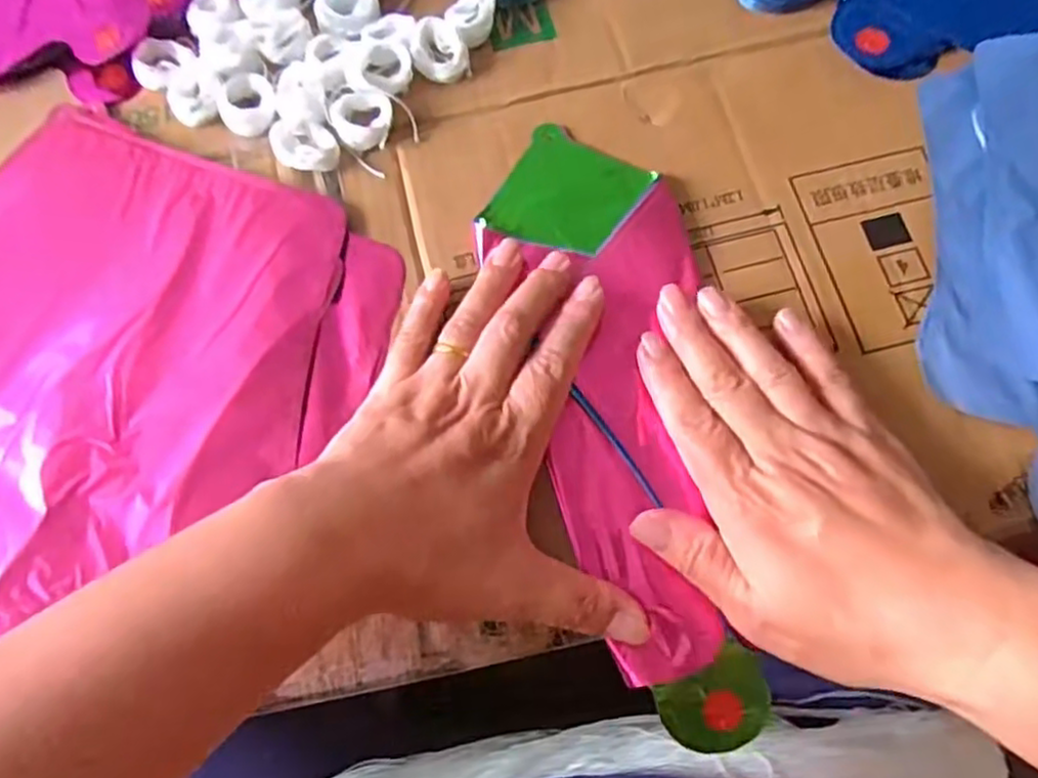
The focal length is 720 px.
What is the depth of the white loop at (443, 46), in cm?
36.0
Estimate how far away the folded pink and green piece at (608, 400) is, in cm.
30.4
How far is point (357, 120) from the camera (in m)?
0.34
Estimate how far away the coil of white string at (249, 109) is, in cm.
35.2
